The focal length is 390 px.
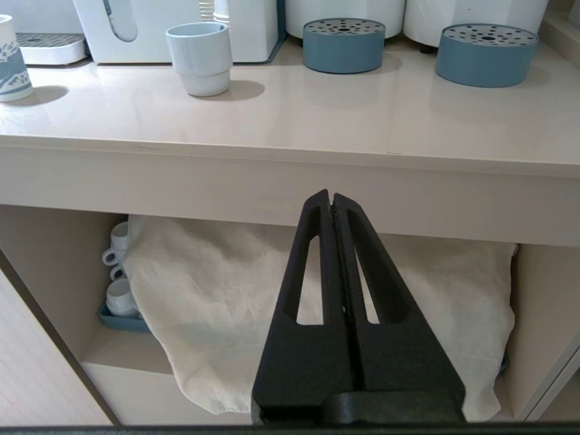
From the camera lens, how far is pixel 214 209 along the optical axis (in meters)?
0.472

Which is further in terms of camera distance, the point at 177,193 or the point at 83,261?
the point at 83,261

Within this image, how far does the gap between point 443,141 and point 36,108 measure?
50.2cm

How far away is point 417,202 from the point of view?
413 mm

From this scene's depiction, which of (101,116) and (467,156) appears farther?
(101,116)

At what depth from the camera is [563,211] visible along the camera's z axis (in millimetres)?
394

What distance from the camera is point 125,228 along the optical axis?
32.72 inches

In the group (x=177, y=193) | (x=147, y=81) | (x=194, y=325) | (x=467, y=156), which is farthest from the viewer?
(x=194, y=325)

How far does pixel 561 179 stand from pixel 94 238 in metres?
0.796

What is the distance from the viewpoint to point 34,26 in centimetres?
71.0

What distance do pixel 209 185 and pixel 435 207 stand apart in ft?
0.815

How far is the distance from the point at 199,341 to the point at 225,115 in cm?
47.3

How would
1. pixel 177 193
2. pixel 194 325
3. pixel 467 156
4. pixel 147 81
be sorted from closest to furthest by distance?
1. pixel 467 156
2. pixel 177 193
3. pixel 147 81
4. pixel 194 325

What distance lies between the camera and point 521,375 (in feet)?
2.136

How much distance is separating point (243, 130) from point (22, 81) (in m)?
0.336

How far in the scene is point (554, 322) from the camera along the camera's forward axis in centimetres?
56.4

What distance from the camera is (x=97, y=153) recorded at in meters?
0.446

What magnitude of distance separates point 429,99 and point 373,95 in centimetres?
7.0

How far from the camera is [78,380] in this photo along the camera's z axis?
0.822 m

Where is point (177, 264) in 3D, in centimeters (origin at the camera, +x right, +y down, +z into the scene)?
(-21.5, 8.9, 75.1)

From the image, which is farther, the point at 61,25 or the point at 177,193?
the point at 61,25

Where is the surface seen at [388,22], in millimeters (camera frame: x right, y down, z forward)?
(160, -317, 639)

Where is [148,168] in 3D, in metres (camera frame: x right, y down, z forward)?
(-0.160, -0.055, 0.447)
